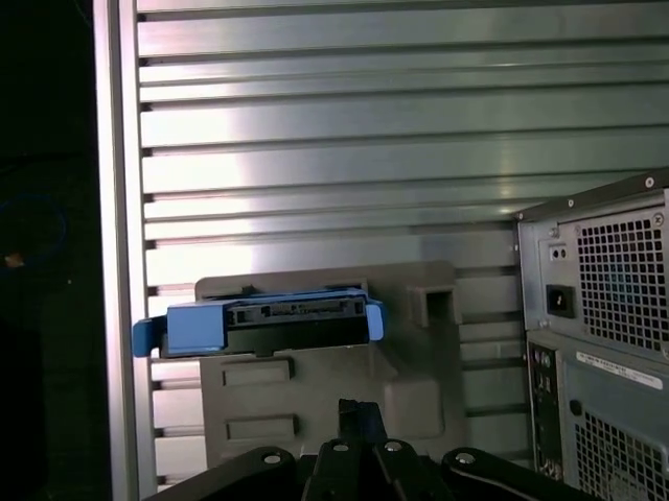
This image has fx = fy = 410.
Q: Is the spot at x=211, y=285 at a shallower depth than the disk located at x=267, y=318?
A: No.
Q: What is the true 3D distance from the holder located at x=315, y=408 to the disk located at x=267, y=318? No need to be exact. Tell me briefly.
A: Around 174 mm.
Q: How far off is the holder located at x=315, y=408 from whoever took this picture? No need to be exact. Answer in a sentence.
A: It's 340 mm away.
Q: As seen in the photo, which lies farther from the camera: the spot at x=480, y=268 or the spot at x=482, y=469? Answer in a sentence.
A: The spot at x=480, y=268 lies farther out.
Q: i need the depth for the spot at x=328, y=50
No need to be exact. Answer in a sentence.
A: It's roughly 359 mm from the lens.
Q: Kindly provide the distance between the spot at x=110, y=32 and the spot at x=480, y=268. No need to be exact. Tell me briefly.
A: Roughly 380 mm in a straight line.
